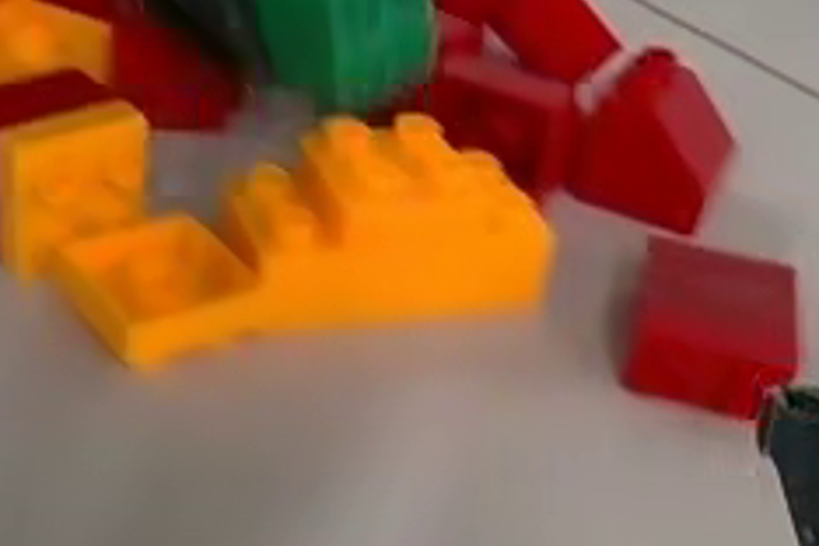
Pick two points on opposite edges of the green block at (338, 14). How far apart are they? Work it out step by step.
Physical size ≈ 3.8 cm
Opposite edges: (260, 14), (432, 14)
Size in the image = 432 - 260 = 172 px
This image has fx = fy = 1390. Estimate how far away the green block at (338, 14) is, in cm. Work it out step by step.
Depth = focal length · physical size / size in the image = 1390 · 3.8 / 172 = 30.7 cm
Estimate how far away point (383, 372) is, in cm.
27.4
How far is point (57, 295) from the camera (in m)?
0.282
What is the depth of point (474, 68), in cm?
31.6
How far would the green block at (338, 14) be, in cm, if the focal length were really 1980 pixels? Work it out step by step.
Depth = focal length · physical size / size in the image = 1980 · 3.8 / 172 = 43.7 cm
